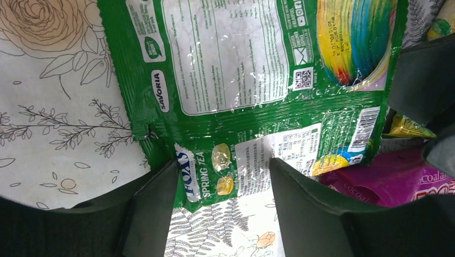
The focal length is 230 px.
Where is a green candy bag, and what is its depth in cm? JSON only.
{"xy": [242, 88], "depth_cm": 11.6}
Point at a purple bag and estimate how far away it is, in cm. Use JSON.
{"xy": [387, 184], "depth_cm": 15.9}
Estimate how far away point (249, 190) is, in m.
0.155
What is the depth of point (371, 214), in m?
0.046
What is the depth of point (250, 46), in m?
0.111
